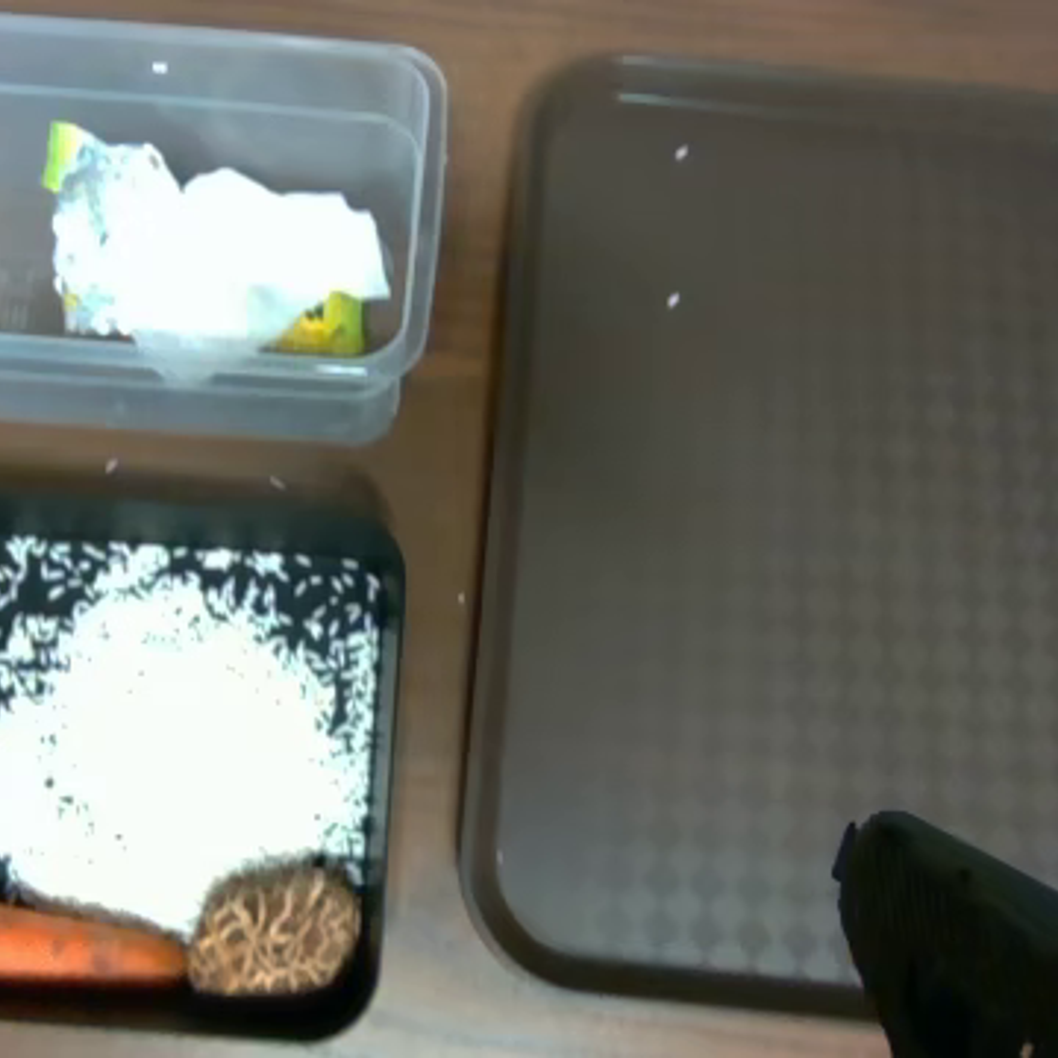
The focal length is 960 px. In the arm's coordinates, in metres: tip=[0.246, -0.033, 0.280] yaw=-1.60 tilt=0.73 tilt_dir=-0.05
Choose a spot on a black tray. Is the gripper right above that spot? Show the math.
Black tray: at (853, 598)
Spot straight below the gripper: (378, 817)
Gap right in the image ≈ 0.196 m
Gap up in the image ≈ 0.089 m
Image right, in the arm's axes = (cos(yaw), sin(yaw)) = (cos(-1.60), sin(-1.60)) = (-0.029, -1.000)
Image up, in the arm's axes = (-sin(yaw), cos(yaw)) = (1.000, -0.029)
Move = gap right × image right + gap up × image up = 0.196 × (-0.029, -1.000) + 0.089 × (1.000, -0.029) = (0.083, -0.199) m
Target = tip + move = (0.246, -0.033) + (0.083, -0.199) = (0.329, -0.232) m
Length of the move = √(0.083² + (-0.199)²) = 0.216 m
Lined up (within 0.02 m)? 0.216 ≥ 0.02, so no
